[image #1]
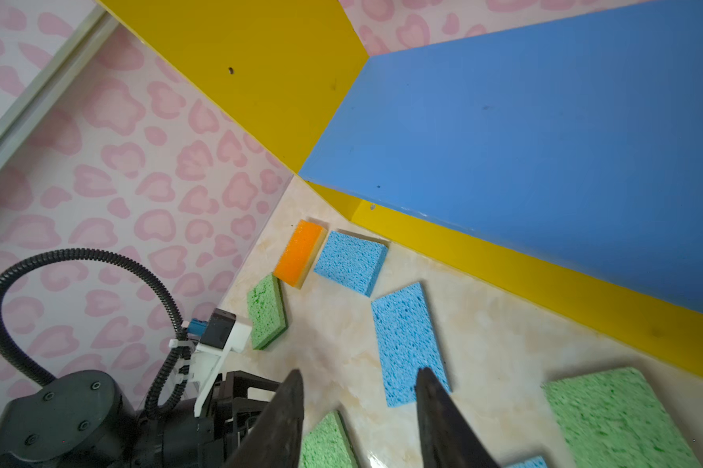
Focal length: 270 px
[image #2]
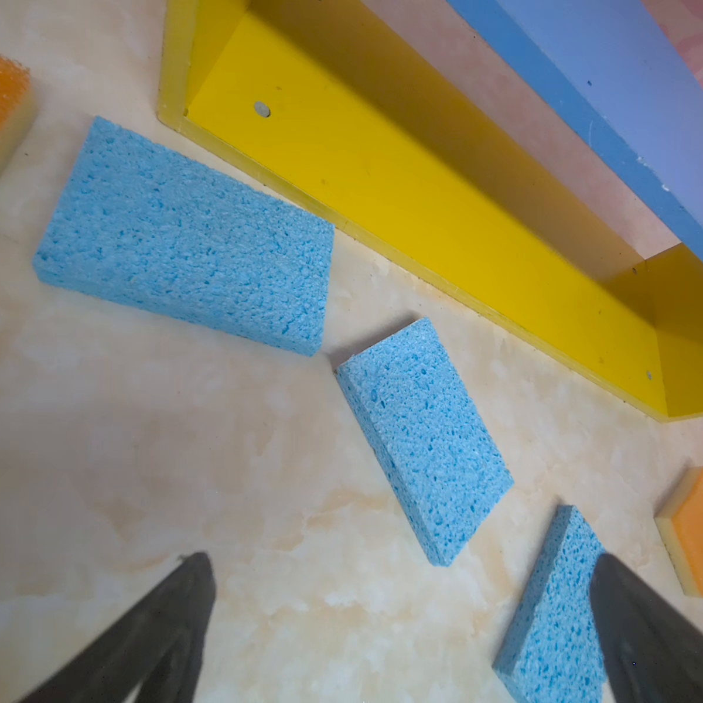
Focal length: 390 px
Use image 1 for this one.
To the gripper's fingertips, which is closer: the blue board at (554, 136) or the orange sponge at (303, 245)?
the blue board
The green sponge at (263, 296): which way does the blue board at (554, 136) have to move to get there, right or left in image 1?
left
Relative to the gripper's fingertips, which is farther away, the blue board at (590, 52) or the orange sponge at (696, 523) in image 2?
the orange sponge
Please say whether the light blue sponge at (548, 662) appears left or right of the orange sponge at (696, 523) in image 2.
left
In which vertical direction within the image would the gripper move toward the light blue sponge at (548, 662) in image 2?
down
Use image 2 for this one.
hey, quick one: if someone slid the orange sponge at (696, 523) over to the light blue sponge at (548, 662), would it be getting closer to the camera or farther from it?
closer
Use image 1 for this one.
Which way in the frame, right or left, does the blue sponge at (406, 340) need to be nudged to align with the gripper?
left
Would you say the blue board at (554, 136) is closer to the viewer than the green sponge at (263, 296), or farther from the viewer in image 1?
closer
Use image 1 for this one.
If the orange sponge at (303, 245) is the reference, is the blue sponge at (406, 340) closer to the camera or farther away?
closer
